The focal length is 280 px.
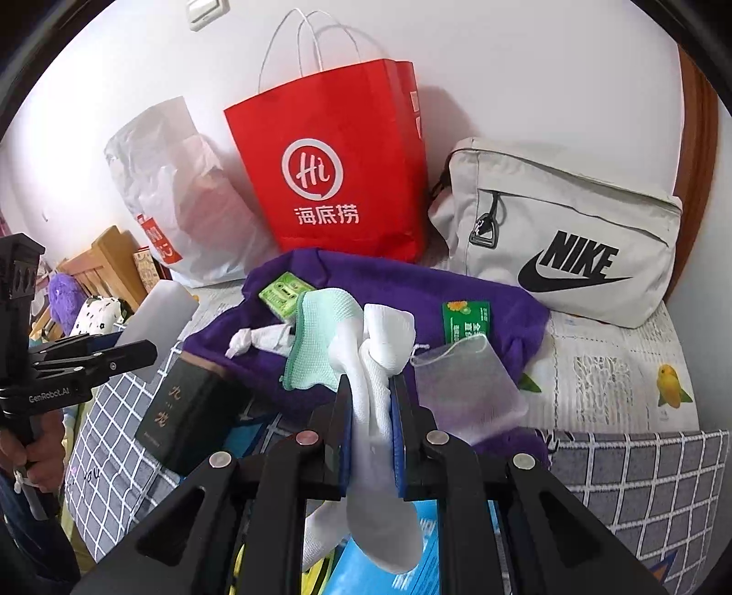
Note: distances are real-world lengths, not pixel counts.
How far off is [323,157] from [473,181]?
0.18 m

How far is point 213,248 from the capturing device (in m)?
0.38

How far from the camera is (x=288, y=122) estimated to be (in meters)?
0.27

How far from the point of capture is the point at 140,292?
29.30 inches

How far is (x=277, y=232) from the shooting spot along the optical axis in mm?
413

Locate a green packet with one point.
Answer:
(284, 293)

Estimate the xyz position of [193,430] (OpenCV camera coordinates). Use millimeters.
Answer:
(-167, 111, 207)

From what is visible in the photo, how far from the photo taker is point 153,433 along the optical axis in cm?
19.6

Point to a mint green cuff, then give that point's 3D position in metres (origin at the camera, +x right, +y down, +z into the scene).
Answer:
(314,343), at (-0.036, 0.020, 0.175)

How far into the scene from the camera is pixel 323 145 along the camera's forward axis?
0.914 feet

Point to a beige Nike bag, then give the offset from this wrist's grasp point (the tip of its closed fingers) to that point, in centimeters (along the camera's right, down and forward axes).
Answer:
(557, 234), offset (19.4, -11.7, 11.2)

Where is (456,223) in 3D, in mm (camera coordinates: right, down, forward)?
(102, -106, 319)

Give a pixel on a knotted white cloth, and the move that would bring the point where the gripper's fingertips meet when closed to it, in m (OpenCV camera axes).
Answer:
[261, 341], offset (-0.133, 0.000, 0.189)

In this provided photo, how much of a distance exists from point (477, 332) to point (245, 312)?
0.28 m

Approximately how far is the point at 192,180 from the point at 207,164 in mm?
45

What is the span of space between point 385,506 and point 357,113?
32.0 centimetres

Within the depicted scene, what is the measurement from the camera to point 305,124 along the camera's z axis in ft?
0.86

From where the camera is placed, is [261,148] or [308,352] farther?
[261,148]

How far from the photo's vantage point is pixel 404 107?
25.2cm

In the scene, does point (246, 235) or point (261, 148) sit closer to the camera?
point (261, 148)

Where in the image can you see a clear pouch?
[466,384]

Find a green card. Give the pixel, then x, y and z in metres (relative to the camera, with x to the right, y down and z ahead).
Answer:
[465, 320], at (0.100, 0.010, 0.292)

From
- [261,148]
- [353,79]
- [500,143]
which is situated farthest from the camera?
[261,148]
